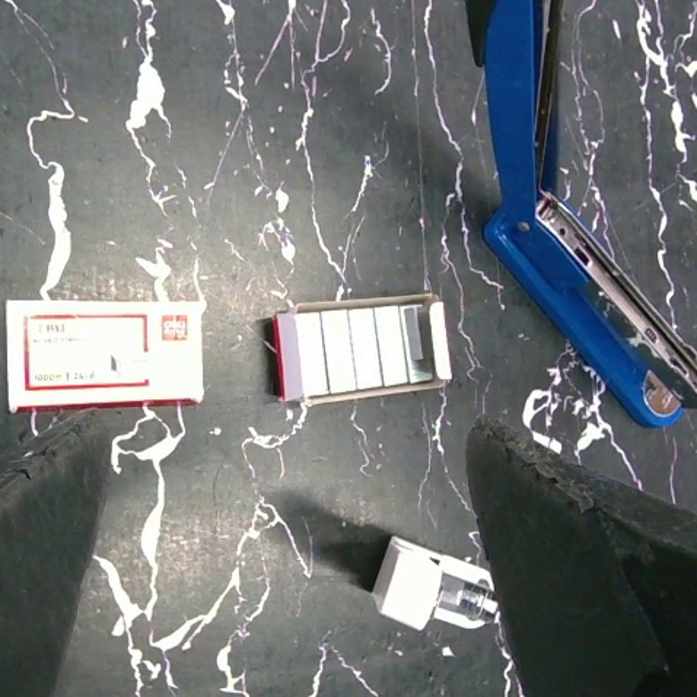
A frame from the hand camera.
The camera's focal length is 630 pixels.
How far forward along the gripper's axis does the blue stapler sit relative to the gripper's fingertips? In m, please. About 0.114 m.
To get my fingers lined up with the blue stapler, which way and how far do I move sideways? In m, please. Right: 0.183 m.
